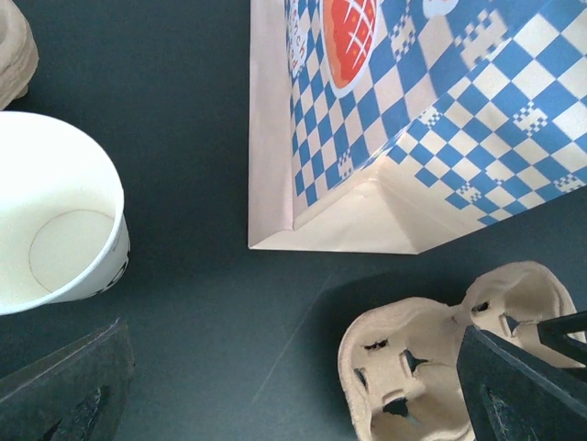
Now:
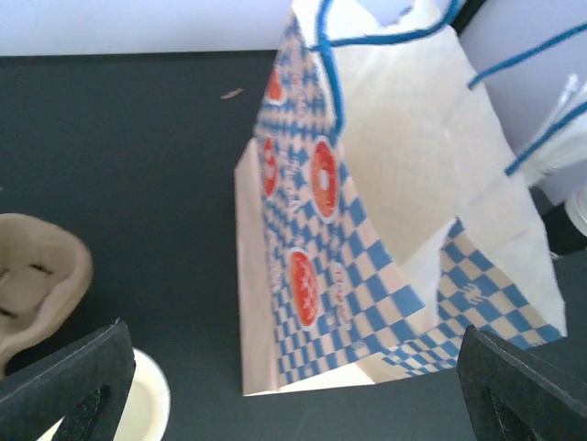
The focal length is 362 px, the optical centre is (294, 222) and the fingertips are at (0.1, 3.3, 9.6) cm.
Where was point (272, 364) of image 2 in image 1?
[288, 192]
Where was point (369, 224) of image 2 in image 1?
out of view
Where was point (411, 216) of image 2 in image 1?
out of view
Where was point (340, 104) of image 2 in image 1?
out of view
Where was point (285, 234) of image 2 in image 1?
out of view
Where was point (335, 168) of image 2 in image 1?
out of view
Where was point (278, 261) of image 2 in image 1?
[303, 13]
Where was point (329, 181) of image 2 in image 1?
out of view
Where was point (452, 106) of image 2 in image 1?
out of view
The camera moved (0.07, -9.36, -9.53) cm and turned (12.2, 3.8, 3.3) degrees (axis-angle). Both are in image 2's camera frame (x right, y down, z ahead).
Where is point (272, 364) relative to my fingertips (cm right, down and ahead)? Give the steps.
In image 1: (288, 192)
Lens distortion: small
Without the rotation = (288, 192) rotated by (-12.2, -3.8, -3.3) degrees = (264, 271)
Shift in y = 271 − 364 = -93 px
Pixels from centre = 271 − 222 = 49 px
Depth = (focal length × move down − pixels from centre × move ahead) / shift = (362 × (-9.36) − 49 × (-9.53)) / (-93) = (-3388.32 − (-466.97)) / (-93) = -2921.35 / (-93) = 31.4 cm
Right of the camera = (x − centre x) × depth / focal length = (272 − 294) × 31.4 / 362 = -1.9 cm
Down from the camera = (y − centre y) × depth / focal length = (364 − 222) × 31.4 / 362 = 12.3 cm
From the fingertips = (right, down, depth) − fingertips = (-1.9, 12.3, 31.4) − (0.1, 3.3, 9.6) = (-2.0, 9.0, 21.8) cm
If I closed now, would that point be between the fingertips? no
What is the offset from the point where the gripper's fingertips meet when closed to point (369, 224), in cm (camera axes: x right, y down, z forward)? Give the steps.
In image 1: out of view, so can't triangulate
Depth ≈ 16.7 cm
Right of the camera = (x − centre x) × depth / focal length = (369 − 294) × 16.7 / 362 = 3.5 cm
Down from the camera = (y − centre y) × depth / focal length = (224 − 222) × 16.7 / 362 = 0.1 cm
From the fingertips = (right, down, depth) − fingertips = (3.5, 0.1, 16.7) − (0.1, 3.3, 9.6) = (3.4, -3.2, 7.1) cm
If I closed now, would that point be between the fingertips? no
